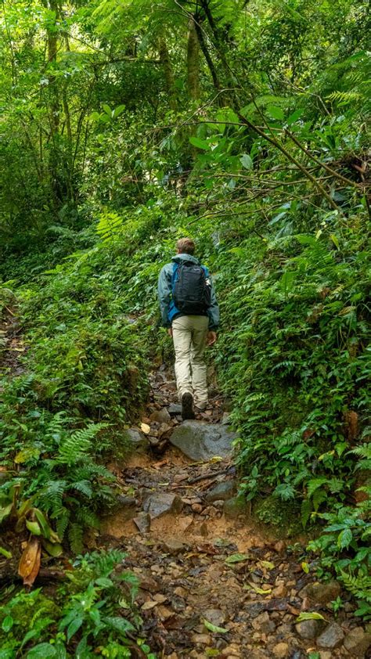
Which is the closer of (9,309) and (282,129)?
(282,129)

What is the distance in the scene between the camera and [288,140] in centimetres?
529

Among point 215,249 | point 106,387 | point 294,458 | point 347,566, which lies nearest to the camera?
point 347,566

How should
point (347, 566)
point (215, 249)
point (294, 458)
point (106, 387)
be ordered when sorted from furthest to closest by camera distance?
point (215, 249), point (106, 387), point (294, 458), point (347, 566)

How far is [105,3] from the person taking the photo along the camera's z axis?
8.64 m

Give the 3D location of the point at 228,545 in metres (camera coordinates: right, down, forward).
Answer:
(0.37, 1.84, 3.95)

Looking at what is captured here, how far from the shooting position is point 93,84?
1466 centimetres

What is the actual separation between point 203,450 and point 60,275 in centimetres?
793

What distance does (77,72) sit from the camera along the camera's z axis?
1330 centimetres

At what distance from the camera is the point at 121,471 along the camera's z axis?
4789 millimetres

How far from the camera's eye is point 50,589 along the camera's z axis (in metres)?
2.80

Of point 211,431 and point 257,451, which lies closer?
point 257,451

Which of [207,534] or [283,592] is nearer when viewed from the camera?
[283,592]

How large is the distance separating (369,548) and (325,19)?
1173cm

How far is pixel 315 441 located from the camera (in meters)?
4.00

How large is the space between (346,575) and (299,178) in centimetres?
405

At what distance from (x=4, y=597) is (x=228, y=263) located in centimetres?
660

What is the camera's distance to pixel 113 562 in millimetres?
3049

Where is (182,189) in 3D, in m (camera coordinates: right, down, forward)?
(-0.04, -2.02, 6.68)

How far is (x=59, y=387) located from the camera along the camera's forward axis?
15.6 feet

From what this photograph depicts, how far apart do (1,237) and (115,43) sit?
7.58 meters

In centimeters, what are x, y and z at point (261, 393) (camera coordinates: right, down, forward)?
(77, 64, 466)

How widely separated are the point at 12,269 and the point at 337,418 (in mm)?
13197
